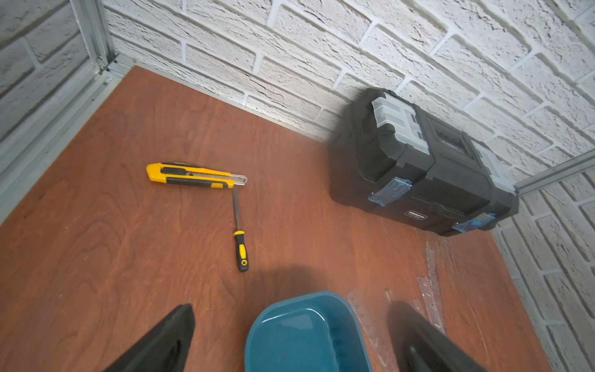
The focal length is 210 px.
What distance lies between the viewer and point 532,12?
1.156 ft

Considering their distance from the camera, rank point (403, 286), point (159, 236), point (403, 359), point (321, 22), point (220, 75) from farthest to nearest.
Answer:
point (220, 75)
point (403, 286)
point (321, 22)
point (159, 236)
point (403, 359)

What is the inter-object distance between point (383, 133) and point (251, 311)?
1.134 feet

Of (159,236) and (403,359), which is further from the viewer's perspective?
(159,236)

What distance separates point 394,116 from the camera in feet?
1.260

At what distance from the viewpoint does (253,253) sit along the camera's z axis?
1.159 ft

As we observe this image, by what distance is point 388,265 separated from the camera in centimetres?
45.8

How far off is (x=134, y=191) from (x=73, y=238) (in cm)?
8.8

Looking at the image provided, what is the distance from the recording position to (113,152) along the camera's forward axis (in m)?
0.342

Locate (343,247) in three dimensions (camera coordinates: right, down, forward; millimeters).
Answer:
(104, 110, 433)

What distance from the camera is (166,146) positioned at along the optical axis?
1.258ft

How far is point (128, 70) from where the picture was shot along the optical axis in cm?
44.5

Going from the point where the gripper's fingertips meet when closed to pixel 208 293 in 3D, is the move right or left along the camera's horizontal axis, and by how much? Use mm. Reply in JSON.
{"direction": "left", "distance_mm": 122}

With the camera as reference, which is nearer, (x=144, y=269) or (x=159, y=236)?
(x=144, y=269)

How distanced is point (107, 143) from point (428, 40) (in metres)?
0.597

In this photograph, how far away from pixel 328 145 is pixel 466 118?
0.342m

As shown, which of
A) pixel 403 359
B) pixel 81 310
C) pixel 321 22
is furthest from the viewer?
pixel 321 22

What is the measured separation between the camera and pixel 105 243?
28.3cm

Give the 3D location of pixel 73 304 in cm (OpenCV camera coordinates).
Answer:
(-26.0, 12.6, 24.5)

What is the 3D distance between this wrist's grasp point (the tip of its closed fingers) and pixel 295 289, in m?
0.281

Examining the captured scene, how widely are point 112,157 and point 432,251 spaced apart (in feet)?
2.328

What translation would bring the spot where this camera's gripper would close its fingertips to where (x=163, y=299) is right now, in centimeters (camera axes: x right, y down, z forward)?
(-17.3, 8.6, 18.4)

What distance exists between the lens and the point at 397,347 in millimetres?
89

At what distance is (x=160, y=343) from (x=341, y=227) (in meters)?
0.414

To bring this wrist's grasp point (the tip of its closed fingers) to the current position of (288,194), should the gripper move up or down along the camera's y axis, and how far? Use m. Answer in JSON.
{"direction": "up", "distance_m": 0.043}

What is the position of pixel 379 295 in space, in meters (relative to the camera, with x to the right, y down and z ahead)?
(0.172, 0.194, 0.414)

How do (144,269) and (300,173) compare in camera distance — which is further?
(300,173)
